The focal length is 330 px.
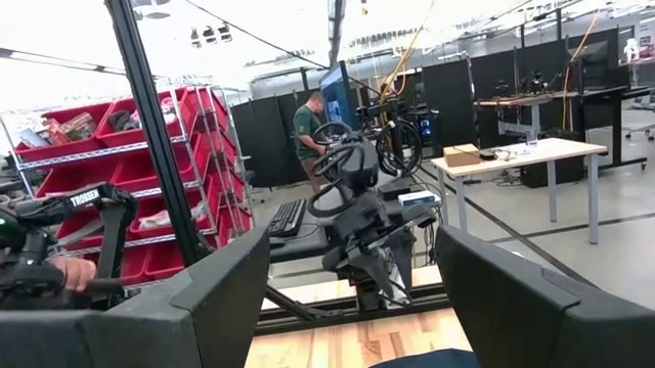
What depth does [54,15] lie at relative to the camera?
3.194 m

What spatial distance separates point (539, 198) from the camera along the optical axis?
3.738 metres

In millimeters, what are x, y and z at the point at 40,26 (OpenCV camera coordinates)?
(-2709, -1518, 3148)

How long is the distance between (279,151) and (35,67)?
9.780ft

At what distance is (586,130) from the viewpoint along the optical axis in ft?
13.861

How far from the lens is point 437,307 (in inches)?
28.79

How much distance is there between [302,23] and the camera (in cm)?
429.0

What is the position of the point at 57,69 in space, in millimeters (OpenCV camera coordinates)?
(-2663, -1160, 3289)

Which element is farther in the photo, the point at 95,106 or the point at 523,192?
the point at 523,192

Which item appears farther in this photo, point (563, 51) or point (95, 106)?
point (563, 51)

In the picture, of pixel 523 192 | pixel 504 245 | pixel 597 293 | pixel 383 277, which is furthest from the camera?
pixel 523 192

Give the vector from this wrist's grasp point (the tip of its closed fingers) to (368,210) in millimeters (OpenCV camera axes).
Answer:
(52, 17, 361)

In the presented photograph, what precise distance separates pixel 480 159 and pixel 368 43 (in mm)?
2611

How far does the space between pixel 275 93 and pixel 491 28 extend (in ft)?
10.622

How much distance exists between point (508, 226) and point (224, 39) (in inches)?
161.75

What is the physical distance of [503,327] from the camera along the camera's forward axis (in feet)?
0.241

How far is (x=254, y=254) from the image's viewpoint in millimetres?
86

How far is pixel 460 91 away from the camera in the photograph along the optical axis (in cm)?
509.0

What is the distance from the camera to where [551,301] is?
0.200 ft

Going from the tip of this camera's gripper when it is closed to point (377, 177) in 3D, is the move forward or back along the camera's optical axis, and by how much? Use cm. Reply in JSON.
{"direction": "forward", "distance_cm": 40.0}

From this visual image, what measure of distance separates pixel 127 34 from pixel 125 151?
203.3 cm

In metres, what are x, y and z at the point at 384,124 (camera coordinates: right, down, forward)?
(0.320, -0.328, 1.795)

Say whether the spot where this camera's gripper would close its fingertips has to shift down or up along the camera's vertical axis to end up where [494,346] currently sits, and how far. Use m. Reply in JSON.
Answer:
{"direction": "down", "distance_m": 0.019}

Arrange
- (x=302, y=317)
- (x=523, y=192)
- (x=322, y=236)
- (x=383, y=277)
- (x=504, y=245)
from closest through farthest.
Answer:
(x=383, y=277), (x=302, y=317), (x=322, y=236), (x=504, y=245), (x=523, y=192)

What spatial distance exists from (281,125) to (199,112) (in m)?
2.472

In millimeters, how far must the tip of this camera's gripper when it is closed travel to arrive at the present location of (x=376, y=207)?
378
